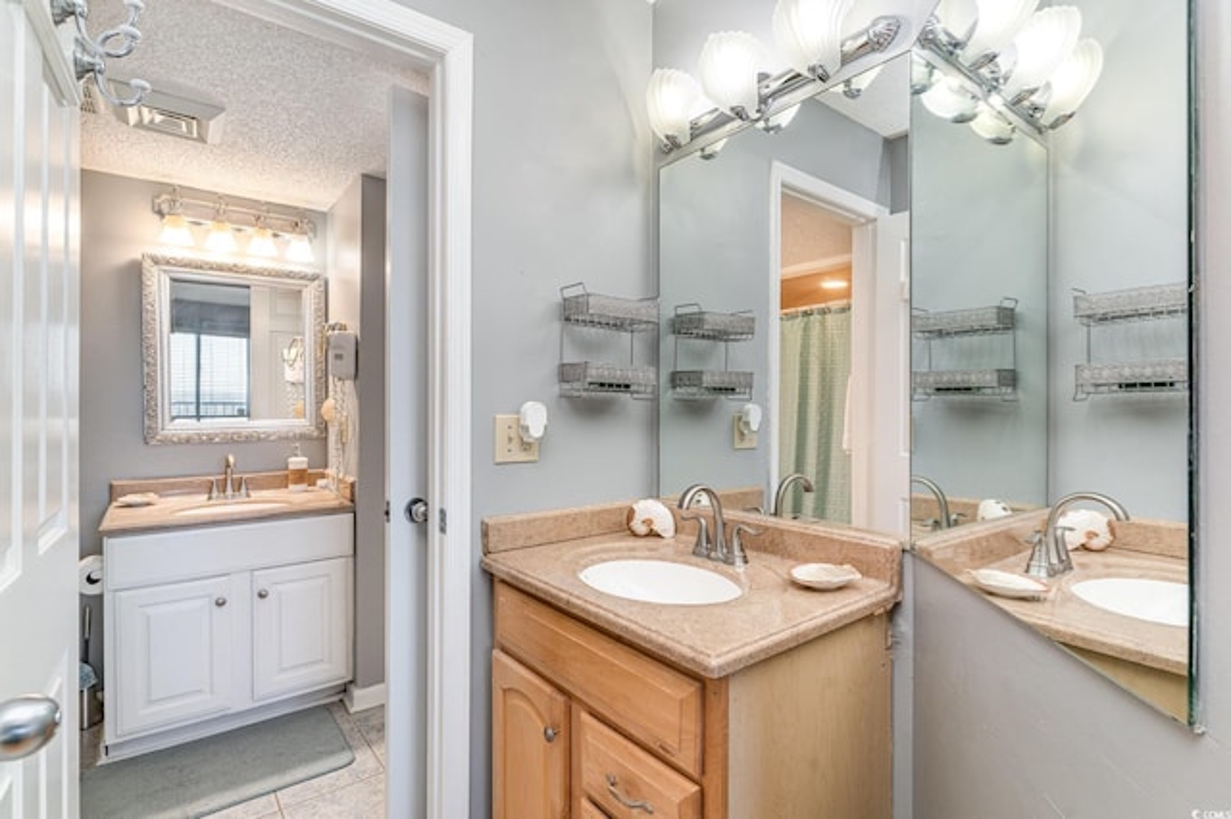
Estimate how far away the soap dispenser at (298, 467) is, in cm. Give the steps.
Endpoints: (297, 444), (297, 491)
Real size ~ 21.9 cm
Apparent size = 491 - 444 = 47 px
Focal length ~ 580 px
Distance from the camera = focal length * real size / apparent size = 580 * 21.9 / 47 = 270.3 cm
